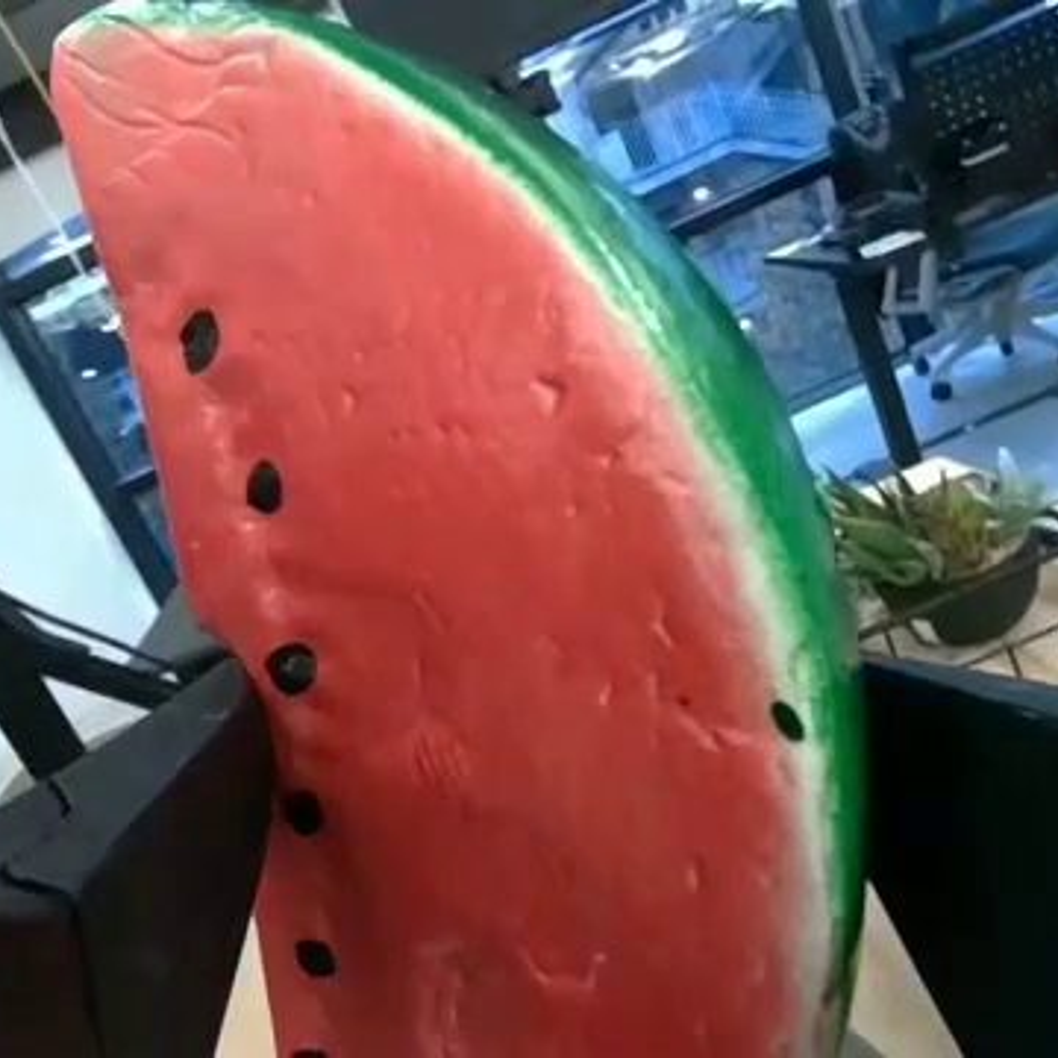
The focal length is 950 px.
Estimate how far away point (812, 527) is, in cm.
8.1
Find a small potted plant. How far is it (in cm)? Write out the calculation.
Location: (927, 545)
Endpoints: (942, 479), (965, 645)
Apparent size = √((965 - 942)² + (645 - 479)²) = 168 px
Real size ≈ 10.1 cm
Depth = focal length × real size / apparent size = 950 × 10.1 / 168 = 57.1 cm
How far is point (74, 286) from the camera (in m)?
3.537
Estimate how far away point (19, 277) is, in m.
3.512
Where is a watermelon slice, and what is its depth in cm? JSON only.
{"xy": [489, 486], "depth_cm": 8.1}
